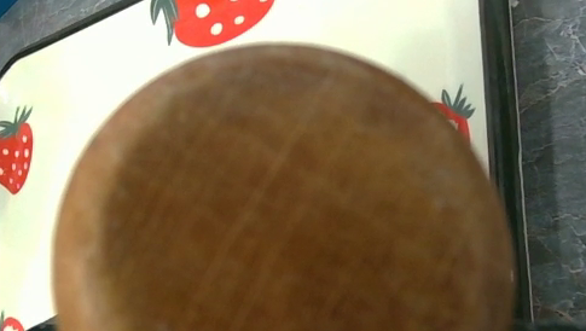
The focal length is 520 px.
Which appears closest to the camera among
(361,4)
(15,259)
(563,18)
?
(563,18)

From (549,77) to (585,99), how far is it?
1.3cm

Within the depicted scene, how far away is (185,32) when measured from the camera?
27.0 cm

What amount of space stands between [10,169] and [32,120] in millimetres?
39

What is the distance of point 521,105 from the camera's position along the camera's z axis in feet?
0.573

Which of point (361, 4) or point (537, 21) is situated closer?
point (537, 21)

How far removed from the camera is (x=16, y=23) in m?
0.416

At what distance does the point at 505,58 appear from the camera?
0.169 metres

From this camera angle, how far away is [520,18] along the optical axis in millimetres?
181

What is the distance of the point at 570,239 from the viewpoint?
0.157 meters

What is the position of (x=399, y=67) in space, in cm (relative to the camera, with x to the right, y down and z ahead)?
(3.9, -3.6, 19.6)

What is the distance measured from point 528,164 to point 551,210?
1.6 cm

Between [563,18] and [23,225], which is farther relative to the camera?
[23,225]

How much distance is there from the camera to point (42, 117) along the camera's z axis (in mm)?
336

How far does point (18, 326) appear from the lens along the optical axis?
304 mm

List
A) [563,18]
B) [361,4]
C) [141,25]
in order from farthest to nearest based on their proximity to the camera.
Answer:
[141,25]
[361,4]
[563,18]

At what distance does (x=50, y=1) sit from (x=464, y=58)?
330 mm

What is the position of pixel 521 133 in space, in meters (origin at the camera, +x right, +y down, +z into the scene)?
(0.072, -0.010, 0.173)

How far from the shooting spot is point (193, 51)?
265 mm

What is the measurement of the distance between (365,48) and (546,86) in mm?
66

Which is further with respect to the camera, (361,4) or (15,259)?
(15,259)

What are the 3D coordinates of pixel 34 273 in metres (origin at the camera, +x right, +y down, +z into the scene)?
(-0.158, 0.066, 0.305)

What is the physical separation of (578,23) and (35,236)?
0.302 m
